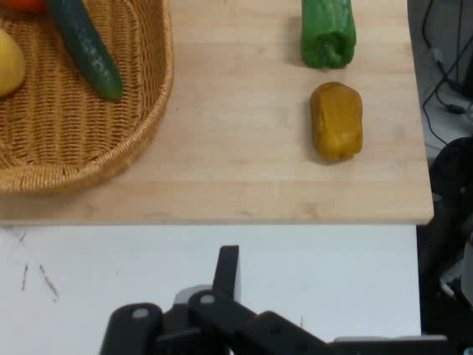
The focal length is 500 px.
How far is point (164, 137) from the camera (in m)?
0.567
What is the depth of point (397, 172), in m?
0.556
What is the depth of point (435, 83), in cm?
128.6
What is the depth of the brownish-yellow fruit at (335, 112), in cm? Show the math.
Actual size ≈ 8.6 cm
Endpoints: (335, 82), (337, 161)
Size in the image = √((337 - 335)² + (161 - 82)²) = 79 px
Depth = focal length · actual size / size in the image = 500 · 8.6 / 79 = 54.4 cm
